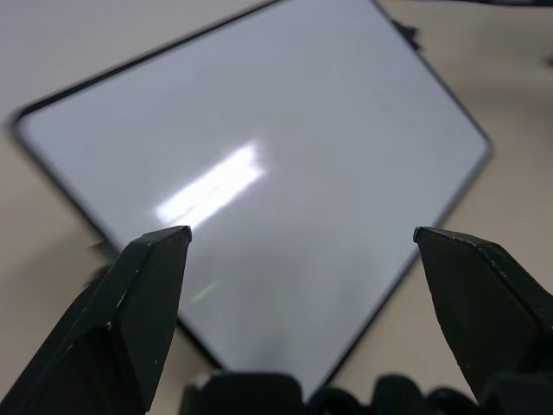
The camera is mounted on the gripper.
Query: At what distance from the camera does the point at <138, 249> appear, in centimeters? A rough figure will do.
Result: About 7 centimeters from the camera.
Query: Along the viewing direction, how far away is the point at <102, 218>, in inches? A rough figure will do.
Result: 6 inches.
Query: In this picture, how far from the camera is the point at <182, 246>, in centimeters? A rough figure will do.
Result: That's 10 centimeters.
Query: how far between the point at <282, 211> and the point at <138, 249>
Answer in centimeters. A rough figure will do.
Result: Around 12 centimeters, point to point.
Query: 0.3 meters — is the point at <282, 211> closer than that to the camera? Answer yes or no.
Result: yes
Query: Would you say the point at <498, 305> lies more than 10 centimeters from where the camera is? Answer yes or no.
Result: no
